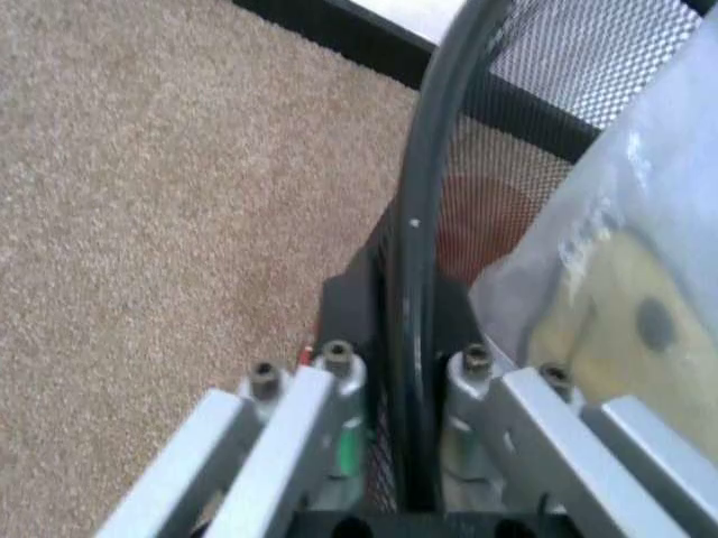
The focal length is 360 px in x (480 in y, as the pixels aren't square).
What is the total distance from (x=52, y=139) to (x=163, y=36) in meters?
0.12

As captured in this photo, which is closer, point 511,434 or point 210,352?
point 511,434

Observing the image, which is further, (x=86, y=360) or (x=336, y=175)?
(x=336, y=175)

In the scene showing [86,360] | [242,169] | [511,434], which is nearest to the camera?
[511,434]

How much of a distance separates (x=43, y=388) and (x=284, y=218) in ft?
0.66

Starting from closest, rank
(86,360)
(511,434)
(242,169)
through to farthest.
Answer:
(511,434), (86,360), (242,169)

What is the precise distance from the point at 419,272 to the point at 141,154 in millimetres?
305

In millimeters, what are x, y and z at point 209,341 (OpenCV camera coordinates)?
(-122, 45, 297)

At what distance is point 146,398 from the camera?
27.3 centimetres

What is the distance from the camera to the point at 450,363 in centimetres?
8.9

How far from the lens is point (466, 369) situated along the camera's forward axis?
0.09 meters

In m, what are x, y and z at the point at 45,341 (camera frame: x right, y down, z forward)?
(-0.226, 0.040, 0.260)

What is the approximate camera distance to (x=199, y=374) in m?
0.29

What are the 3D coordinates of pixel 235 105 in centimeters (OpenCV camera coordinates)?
(-11.8, -11.7, 34.8)

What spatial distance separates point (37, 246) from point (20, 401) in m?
0.09

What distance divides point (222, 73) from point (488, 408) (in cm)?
35.4

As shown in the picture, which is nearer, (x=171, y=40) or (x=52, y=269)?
(x=52, y=269)

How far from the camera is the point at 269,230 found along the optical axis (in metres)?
0.33

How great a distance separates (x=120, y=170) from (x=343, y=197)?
0.20 meters

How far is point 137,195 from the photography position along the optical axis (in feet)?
0.99

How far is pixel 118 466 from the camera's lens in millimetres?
258

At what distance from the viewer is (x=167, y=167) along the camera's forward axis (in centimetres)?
31.6

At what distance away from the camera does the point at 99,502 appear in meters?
0.25
